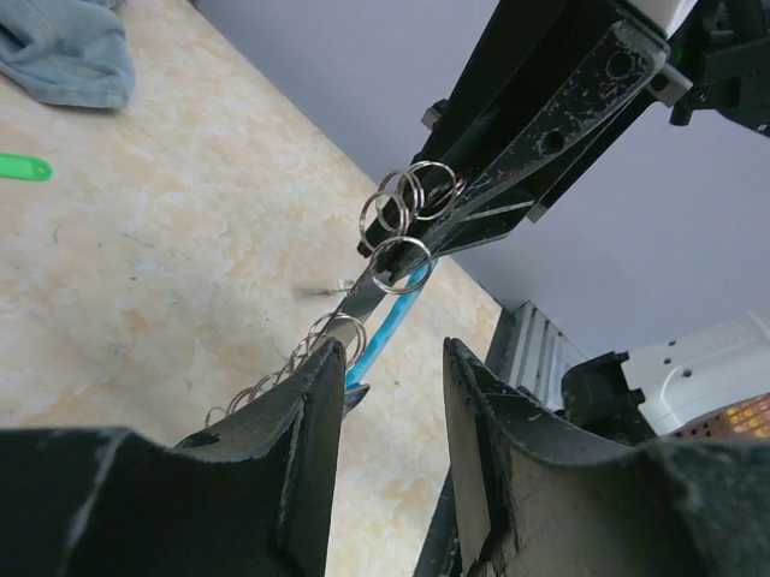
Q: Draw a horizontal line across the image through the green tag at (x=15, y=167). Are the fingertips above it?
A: no
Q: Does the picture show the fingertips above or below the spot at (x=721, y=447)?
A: above
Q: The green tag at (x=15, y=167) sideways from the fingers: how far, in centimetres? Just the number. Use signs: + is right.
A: -27.9
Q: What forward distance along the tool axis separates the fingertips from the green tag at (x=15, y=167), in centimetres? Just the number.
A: 20.3
